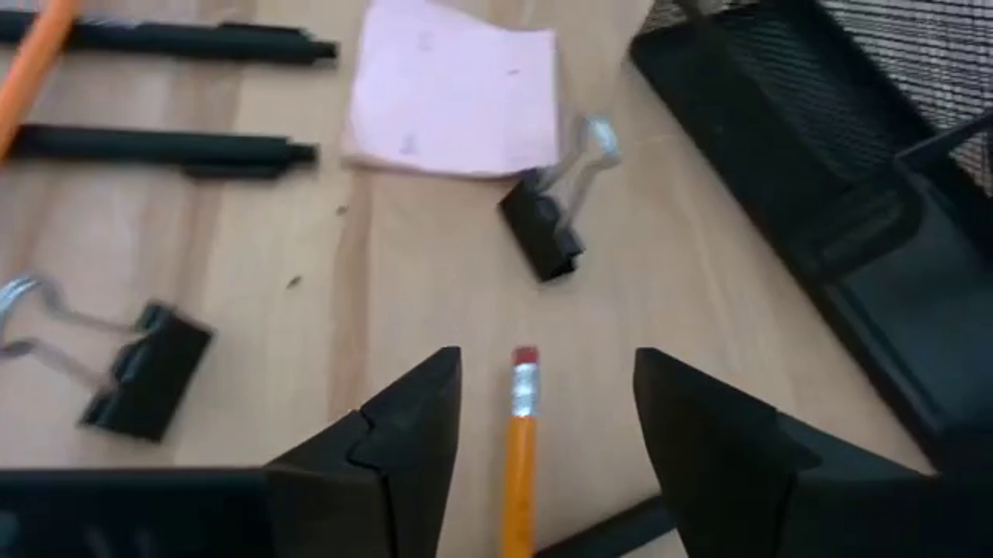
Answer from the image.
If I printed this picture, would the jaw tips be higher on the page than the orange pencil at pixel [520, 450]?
yes

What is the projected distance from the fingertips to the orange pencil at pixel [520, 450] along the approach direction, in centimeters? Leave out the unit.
1.4

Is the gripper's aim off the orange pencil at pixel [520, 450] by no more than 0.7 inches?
no

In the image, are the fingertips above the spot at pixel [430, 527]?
yes

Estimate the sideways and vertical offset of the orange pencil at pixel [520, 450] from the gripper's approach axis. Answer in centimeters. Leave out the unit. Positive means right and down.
-0.5, 3.4

